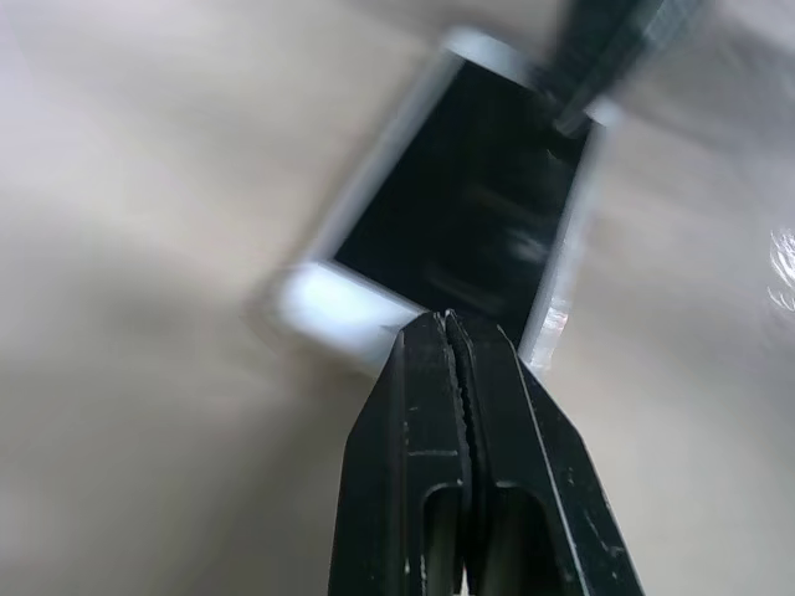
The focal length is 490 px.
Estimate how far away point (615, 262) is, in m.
0.139
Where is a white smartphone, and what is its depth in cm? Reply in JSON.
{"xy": [498, 189], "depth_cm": 13.8}
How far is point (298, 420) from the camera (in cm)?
9.5
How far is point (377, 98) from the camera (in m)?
0.149
